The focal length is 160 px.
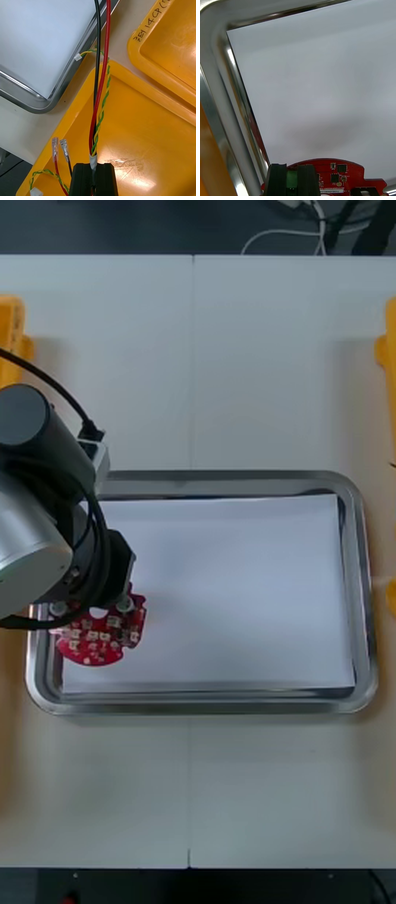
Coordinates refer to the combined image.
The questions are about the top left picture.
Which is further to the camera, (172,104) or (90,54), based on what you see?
(90,54)

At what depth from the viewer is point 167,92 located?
0.212 meters

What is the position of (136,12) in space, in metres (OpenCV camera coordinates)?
(0.057, -0.127, 0.232)

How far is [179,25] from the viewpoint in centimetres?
23.3

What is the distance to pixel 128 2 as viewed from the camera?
22.8 cm

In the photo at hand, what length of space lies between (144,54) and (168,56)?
0.039m

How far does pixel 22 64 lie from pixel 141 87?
19.8 cm

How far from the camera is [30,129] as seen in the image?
317 mm

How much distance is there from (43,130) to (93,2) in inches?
9.60

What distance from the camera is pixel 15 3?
0.232 meters

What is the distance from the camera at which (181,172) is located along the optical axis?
333 mm

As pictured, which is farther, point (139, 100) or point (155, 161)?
point (155, 161)

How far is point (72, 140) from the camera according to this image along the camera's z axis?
0.318 metres

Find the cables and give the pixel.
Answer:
(97, 122)

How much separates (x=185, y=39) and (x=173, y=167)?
0.799 ft

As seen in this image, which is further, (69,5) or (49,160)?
(49,160)

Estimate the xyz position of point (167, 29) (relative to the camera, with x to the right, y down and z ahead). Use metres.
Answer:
(0.103, -0.103, 0.236)

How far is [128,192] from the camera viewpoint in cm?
36.1
